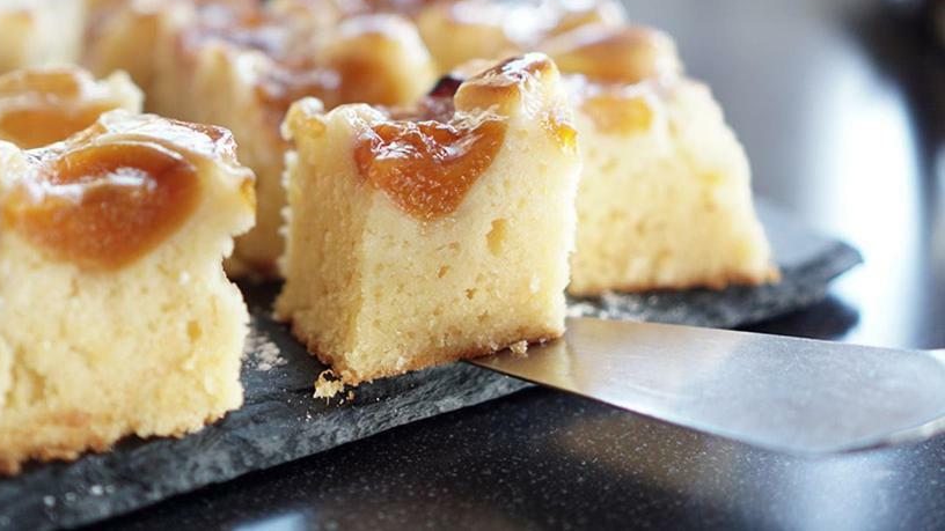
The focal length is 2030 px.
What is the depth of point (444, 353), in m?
0.299
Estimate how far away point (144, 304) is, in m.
0.275
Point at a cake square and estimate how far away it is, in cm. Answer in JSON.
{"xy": [93, 292], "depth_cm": 27.3}
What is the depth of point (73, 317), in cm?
27.2
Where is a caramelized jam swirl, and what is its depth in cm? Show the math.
Location: (427, 162)
Edges: (358, 171), (498, 152)
Apparent size = √((498 − 358)² + (171 − 152)²) = 141 px
Real size ≈ 2.1 cm
Depth = focal length × real size ÷ apparent size = 2030 × 2.1 ÷ 141 = 30.2 cm
